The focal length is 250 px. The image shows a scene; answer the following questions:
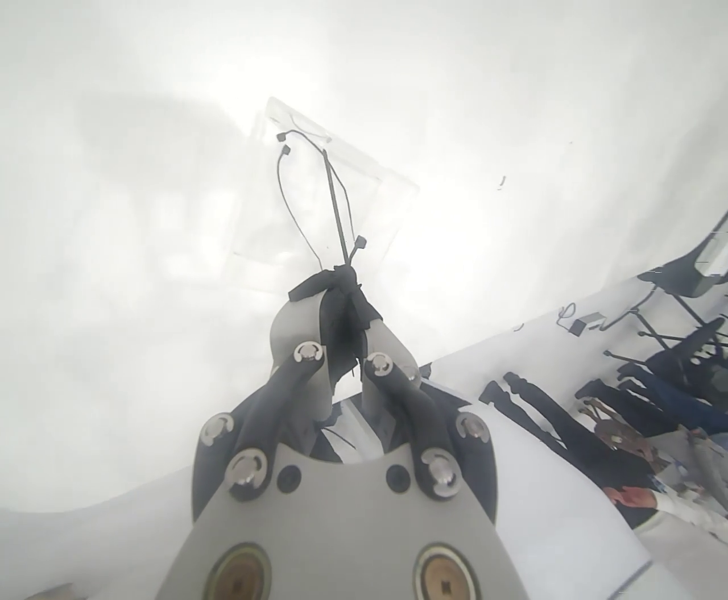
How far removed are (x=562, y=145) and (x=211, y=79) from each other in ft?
0.940

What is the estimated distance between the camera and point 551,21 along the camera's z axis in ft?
0.576

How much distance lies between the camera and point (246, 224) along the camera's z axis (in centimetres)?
17.1

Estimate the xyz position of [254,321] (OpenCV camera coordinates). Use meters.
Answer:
(-0.079, 0.020, 0.209)

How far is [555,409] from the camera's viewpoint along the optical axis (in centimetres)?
182.5

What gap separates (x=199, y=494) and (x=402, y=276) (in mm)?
212

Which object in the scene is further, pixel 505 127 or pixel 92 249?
pixel 505 127

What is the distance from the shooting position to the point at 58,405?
0.184m

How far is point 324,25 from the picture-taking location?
0.444 ft

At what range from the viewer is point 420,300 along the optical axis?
0.269m

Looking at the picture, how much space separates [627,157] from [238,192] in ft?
1.296

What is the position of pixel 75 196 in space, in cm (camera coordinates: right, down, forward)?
(-14.6, -5.4, 13.4)

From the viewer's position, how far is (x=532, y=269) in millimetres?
312

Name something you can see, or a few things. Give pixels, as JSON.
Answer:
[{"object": "black zip tie", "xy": [334, 205]}, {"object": "clear tray", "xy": [398, 187]}]

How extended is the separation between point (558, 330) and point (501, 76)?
242.0 cm

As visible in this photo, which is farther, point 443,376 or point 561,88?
point 443,376

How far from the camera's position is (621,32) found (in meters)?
0.198
